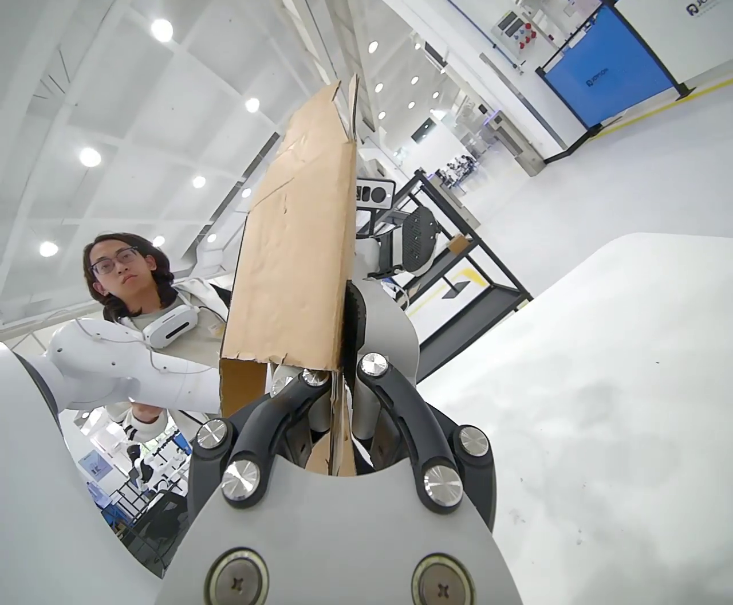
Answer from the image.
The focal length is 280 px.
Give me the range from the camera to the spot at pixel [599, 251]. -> 18.9 in
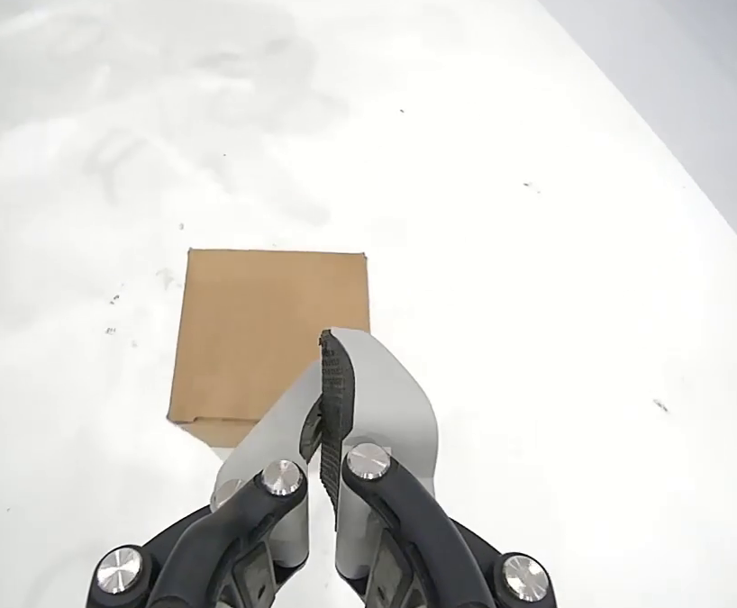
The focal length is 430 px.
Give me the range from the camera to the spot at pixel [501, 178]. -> 13.4 in
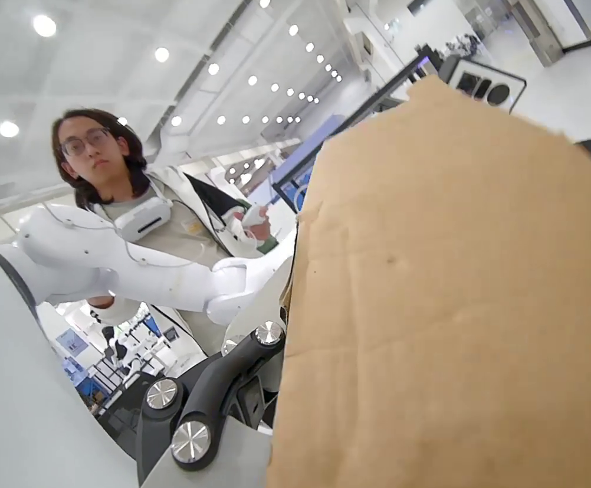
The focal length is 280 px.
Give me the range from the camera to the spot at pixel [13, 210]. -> 139.4 in
